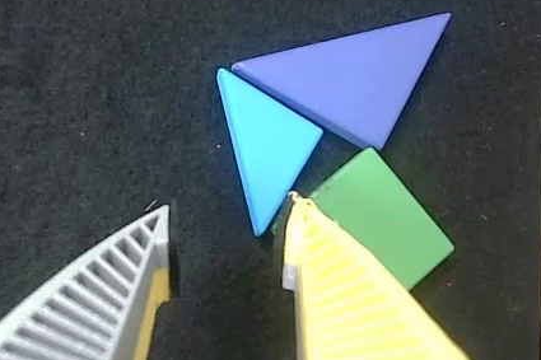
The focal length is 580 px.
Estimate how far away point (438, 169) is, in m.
0.166
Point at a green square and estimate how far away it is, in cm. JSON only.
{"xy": [383, 215], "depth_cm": 15.4}
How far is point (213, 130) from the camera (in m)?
0.165
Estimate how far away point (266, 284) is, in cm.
15.6
